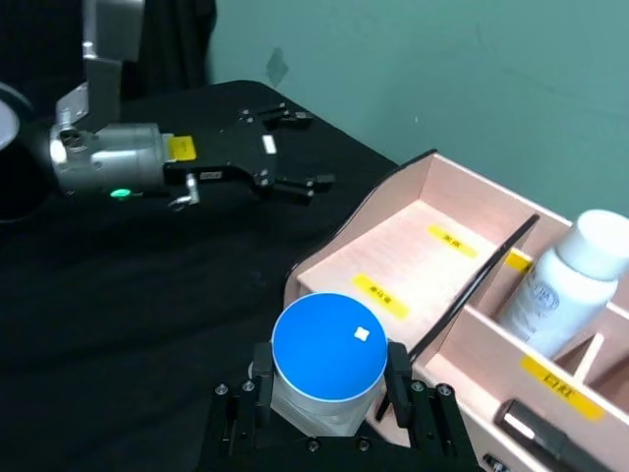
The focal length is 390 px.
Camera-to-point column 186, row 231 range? About 0.453 m.
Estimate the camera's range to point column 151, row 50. Around 0.850 m.
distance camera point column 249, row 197 It's roughly 0.514 m from the lens.
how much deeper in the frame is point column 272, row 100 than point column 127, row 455 Something like 0.478 m.
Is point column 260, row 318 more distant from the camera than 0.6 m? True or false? False
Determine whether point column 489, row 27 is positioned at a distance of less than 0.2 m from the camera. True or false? False
